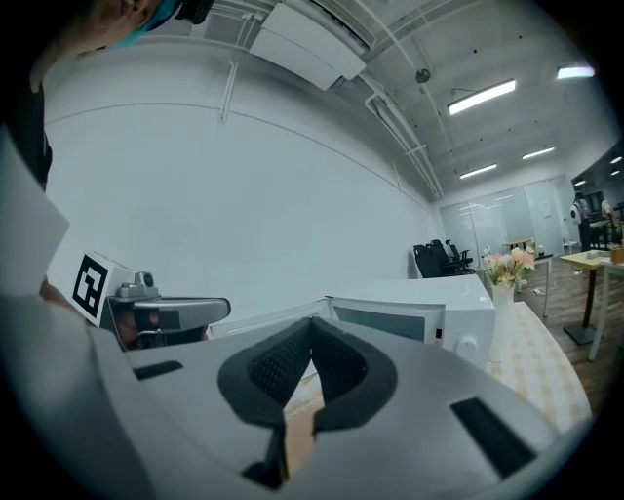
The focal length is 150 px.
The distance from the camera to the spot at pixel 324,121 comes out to 123 centimeters.
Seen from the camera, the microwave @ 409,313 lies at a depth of 28 centimeters.
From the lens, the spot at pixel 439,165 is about 328 centimeters away.
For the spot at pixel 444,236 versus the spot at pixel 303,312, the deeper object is the spot at pixel 444,236.
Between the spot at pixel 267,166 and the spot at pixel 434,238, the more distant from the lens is the spot at pixel 434,238.
